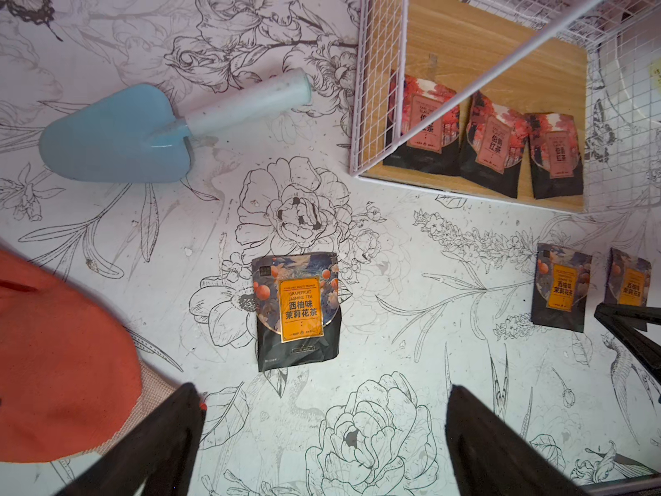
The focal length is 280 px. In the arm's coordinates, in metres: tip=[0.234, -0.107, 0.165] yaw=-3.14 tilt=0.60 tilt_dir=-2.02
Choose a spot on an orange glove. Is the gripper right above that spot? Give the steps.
Orange glove: at (50, 354)
Going straight down, the gripper lands at: (275, 318)
Gap right in the picture ≈ -0.156 m
Gap up in the picture ≈ -0.016 m
Picture right, in the arm's axes = (cos(yaw), sin(yaw)) = (cos(-3.14), sin(-3.14)) = (-1.000, -0.002)
Picture up, in the arm's axes = (-sin(yaw), cos(yaw)) = (0.002, -1.000)
Move = gap right × picture right + gap up × picture up = -0.156 × (-1.000, -0.002) + (-0.016) × (0.002, -1.000) = (0.156, 0.016) m
Goal = tip + move = (0.234, -0.107) + (0.156, 0.016) = (0.390, -0.091) m
Length of the move = √(0.156² + 0.016²) = 0.157 m
Lined up (within 0.02 m)? 0.157 ≥ 0.02, so no
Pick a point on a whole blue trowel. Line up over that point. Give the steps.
Whole blue trowel: at (119, 141)
Going straight down, the gripper lands at: (275, 318)
Gap right in the picture ≈ -0.119 m
Gap up in the picture ≈ 0.129 m
Picture right, in the arm's axes = (cos(yaw), sin(yaw)) = (cos(-3.14), sin(-3.14)) = (-1.000, -0.002)
Picture up, in the arm's axes = (-sin(yaw), cos(yaw)) = (0.002, -1.000)
Move = gap right × picture right + gap up × picture up = -0.119 × (-1.000, -0.002) + 0.129 × (0.002, -1.000) = (0.119, -0.129) m
Goal = tip + move = (0.234, -0.107) + (0.119, -0.129) = (0.353, -0.236) m
Length of the move = √(0.119² + (-0.129)²) = 0.176 m
Lined up before moving (within 0.02 m)? 0.176 ≥ 0.02, so no
